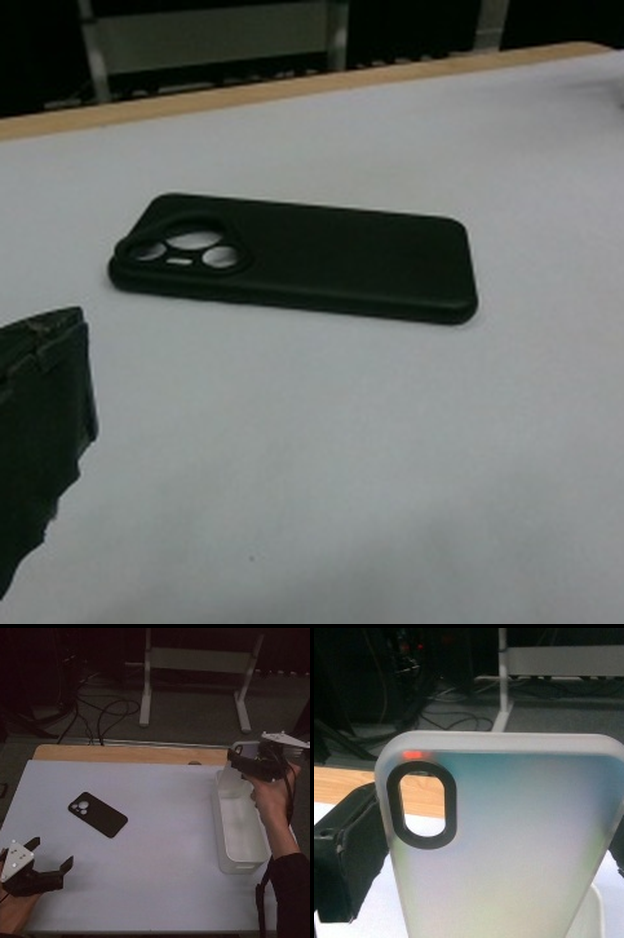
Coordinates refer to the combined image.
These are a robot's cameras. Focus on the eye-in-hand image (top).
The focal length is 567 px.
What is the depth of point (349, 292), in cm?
24.2
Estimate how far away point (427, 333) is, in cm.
23.8
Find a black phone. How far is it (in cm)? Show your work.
Position in the image: (300, 258)
Opposite edges: (125, 238), (472, 273)
Span in the image = √((472 - 125)² + (273 - 238)²) = 349 px
True span ≈ 16.0 cm
Depth = focal length × true span / span in the image = 567 × 16.0 / 349 = 26.0 cm
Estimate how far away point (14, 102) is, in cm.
153.3
